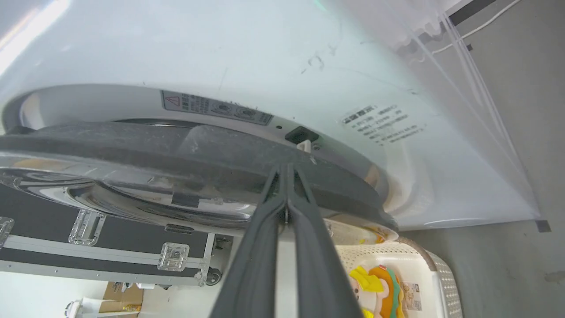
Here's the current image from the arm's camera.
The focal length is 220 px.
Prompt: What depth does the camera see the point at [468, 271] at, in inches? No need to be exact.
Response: Its depth is about 16 in.

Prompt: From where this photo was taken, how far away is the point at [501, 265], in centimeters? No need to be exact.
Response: The depth is 38 cm.

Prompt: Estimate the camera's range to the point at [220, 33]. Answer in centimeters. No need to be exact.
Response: 9 cm from the camera.

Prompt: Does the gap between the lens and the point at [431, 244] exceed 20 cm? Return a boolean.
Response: true

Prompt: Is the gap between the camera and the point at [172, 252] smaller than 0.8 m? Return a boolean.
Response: false

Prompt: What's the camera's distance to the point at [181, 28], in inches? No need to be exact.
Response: The point at [181, 28] sits about 3 in away.

